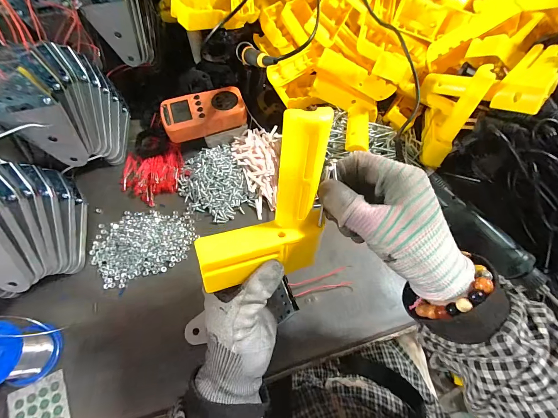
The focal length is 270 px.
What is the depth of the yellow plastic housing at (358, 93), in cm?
39.1
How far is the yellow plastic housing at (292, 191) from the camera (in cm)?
22.3
